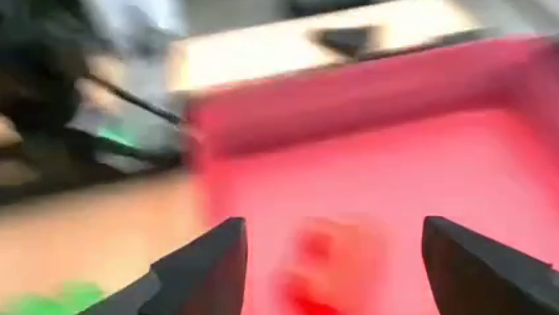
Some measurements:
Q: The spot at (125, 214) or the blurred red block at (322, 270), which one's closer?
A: That's the blurred red block at (322, 270).
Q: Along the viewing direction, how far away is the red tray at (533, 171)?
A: Depth: 30.2 cm.
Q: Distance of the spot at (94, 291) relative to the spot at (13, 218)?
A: Estimated: 10.1 cm.
